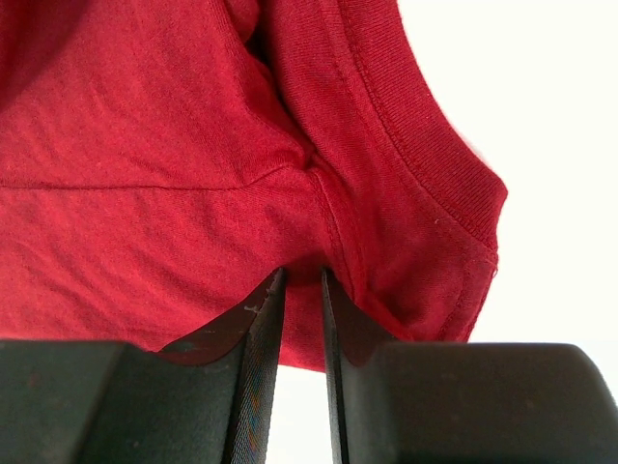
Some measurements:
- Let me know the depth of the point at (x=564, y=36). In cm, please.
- Approximately 10.3 cm.
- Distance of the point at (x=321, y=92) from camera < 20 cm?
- Yes.
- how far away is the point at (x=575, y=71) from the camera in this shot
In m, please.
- Approximately 0.105 m.
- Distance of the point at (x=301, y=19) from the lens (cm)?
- Approximately 11.6 cm.
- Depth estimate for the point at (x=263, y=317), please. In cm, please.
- Approximately 10.8 cm.
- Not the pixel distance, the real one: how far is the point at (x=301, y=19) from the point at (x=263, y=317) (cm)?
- Approximately 9.1 cm.
